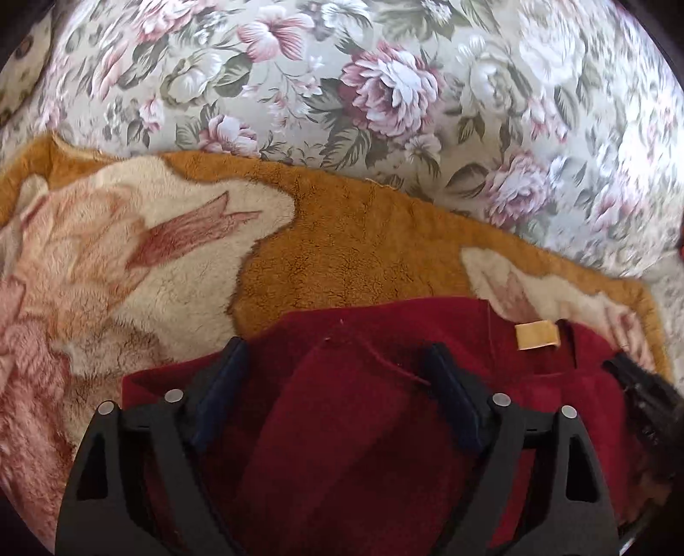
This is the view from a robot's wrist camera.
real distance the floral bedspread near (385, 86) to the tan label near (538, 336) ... 22 centimetres
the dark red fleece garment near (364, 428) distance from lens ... 9 centimetres
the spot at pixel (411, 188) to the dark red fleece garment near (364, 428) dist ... 20 centimetres
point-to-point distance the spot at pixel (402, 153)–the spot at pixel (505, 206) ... 12 centimetres
